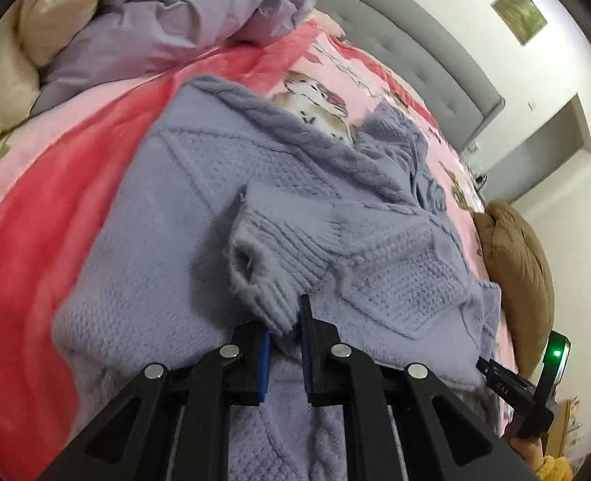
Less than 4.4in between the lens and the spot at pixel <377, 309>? No
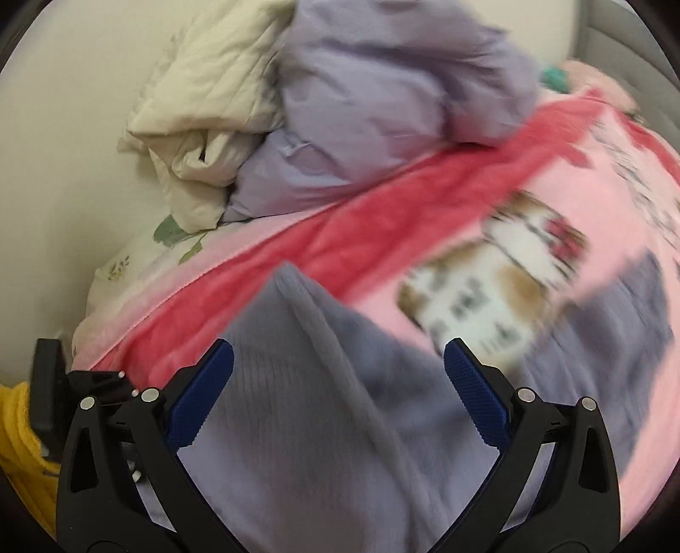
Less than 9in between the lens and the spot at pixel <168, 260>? No
